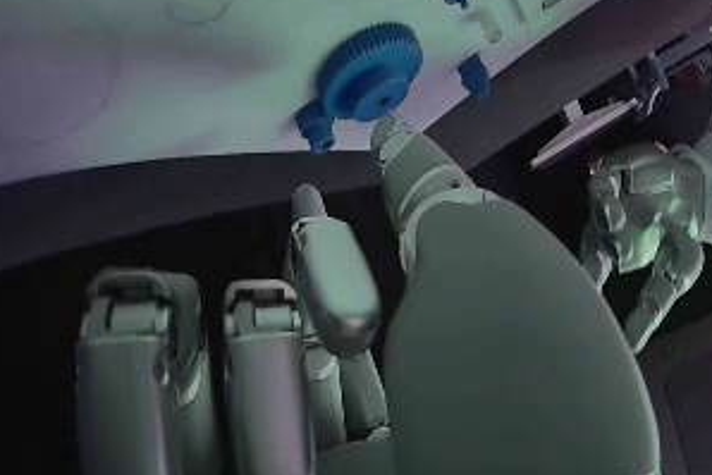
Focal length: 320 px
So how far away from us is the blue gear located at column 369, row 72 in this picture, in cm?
Roughly 15.2 centimetres.
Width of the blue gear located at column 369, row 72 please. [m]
The blue gear located at column 369, row 72: about 0.057 metres.
